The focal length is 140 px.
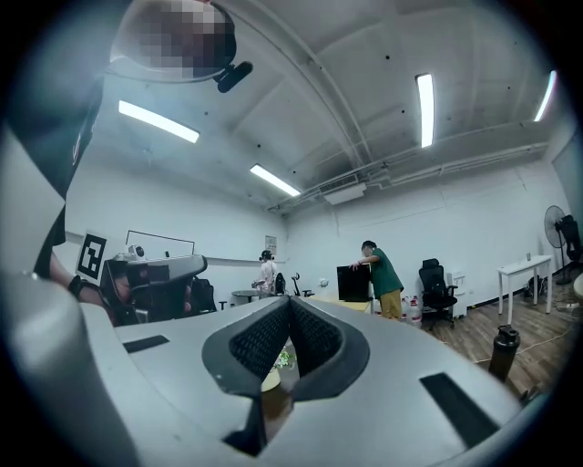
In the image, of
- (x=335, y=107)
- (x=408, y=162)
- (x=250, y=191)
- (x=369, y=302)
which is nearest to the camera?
(x=369, y=302)

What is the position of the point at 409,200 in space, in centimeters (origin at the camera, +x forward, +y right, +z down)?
(241.9, 256.3, -66.9)

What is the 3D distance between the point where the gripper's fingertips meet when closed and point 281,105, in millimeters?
2555

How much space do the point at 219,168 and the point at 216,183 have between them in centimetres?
40.6

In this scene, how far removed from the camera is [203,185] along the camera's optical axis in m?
2.830

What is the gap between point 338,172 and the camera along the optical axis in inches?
127.07

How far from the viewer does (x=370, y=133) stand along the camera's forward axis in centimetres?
214.6

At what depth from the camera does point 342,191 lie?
9.631ft

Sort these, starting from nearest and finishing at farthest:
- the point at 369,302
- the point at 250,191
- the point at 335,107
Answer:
the point at 369,302
the point at 335,107
the point at 250,191

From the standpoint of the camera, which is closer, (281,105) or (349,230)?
(281,105)

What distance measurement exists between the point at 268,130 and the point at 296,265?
348.9 centimetres

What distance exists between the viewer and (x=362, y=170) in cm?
265.8

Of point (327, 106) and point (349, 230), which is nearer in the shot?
point (327, 106)

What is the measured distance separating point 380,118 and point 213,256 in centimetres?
429.0

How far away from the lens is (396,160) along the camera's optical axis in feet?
7.414

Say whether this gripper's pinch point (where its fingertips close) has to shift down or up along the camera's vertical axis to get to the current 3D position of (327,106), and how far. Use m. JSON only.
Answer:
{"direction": "up", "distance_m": 1.897}

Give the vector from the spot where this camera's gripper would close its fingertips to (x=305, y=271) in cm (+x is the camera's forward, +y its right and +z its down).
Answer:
(374.2, 41.9, 110.0)

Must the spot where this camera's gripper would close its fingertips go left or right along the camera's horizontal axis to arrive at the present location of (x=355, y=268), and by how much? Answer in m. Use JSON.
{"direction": "right", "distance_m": 0.836}

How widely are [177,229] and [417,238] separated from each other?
4787 mm

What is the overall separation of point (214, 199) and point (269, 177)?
1565 millimetres

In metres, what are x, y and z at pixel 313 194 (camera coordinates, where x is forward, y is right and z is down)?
(3.469, 0.583, -0.937)

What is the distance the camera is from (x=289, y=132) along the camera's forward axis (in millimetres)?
2180

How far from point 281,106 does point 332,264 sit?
136.77 inches

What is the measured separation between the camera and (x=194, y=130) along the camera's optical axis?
1354 millimetres

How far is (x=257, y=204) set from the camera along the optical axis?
3961mm

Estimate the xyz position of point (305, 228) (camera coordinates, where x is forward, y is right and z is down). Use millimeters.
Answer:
(4173, 438, -78)

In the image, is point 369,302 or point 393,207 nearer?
point 369,302
